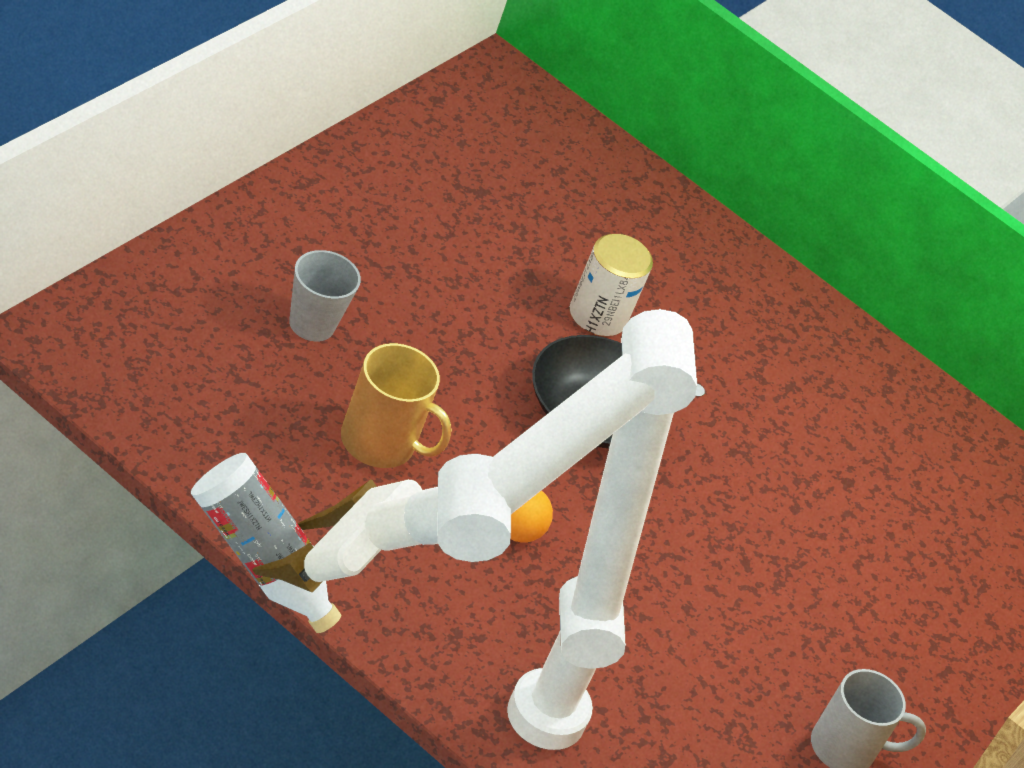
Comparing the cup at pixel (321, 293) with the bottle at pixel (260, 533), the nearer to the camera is the bottle.
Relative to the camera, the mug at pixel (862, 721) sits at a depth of 2.71 m.
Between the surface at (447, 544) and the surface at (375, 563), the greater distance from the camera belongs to the surface at (375, 563).
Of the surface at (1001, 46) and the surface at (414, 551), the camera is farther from the surface at (1001, 46).
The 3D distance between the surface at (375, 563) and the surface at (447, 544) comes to 0.55 m.
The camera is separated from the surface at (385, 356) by 2.87 m.
